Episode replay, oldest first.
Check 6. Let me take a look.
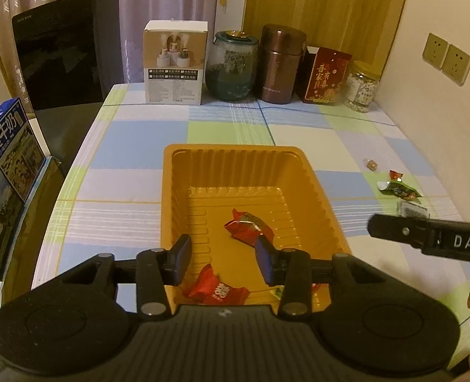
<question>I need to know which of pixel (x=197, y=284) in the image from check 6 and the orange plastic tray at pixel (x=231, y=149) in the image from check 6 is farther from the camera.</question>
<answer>The orange plastic tray at pixel (x=231, y=149) in the image from check 6.</answer>
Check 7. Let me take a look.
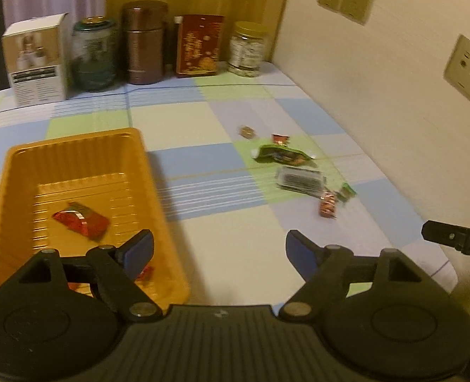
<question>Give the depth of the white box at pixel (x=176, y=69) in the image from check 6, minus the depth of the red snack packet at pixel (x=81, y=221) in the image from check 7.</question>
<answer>18.2 centimetres.</answer>
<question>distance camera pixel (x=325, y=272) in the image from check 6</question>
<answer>About 9.3 centimetres.</answer>
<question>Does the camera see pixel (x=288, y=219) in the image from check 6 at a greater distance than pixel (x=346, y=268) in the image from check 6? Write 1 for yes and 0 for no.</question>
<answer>1</answer>
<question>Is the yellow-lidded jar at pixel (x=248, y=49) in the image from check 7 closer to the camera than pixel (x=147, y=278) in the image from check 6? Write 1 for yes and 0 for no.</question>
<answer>0</answer>
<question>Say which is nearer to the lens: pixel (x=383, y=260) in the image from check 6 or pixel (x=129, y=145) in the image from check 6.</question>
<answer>Pixel (x=383, y=260) in the image from check 6.</answer>
